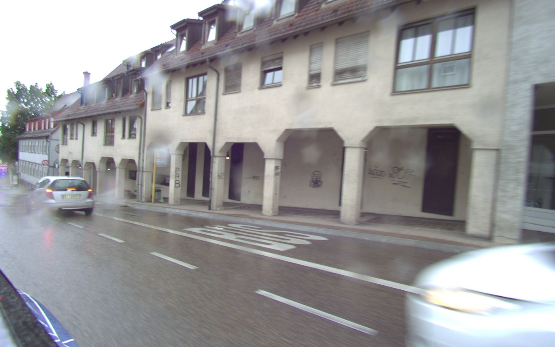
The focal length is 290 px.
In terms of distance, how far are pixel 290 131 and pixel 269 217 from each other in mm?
3343

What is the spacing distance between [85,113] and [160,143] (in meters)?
12.4

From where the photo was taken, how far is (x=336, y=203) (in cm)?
1279

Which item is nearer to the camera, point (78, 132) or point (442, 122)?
point (442, 122)

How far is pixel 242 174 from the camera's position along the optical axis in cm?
1662

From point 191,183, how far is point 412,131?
46.7ft

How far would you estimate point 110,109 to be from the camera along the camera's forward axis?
21.0 meters

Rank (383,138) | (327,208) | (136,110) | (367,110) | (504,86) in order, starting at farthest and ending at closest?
1. (136,110)
2. (327,208)
3. (383,138)
4. (367,110)
5. (504,86)

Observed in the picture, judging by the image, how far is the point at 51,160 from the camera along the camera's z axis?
3168 centimetres

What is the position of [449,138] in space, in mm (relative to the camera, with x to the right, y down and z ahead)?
(6148, -1151, 10089)

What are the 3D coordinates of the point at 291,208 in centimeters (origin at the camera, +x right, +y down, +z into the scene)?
(89, 172, 1421)

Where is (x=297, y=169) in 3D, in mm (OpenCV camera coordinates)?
(1206, -142, 14132)

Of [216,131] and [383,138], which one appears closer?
[383,138]

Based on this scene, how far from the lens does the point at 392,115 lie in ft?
27.5

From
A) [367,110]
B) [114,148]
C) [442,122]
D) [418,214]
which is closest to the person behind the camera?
[442,122]

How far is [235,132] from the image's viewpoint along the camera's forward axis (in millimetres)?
12676

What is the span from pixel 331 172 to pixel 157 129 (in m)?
10.5

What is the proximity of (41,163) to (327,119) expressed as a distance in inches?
1341

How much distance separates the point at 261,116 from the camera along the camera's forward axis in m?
11.7

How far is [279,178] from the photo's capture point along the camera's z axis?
11546mm

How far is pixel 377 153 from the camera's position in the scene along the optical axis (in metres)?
11.6

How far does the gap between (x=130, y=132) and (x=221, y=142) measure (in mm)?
9835

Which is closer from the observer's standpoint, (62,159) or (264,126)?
(264,126)
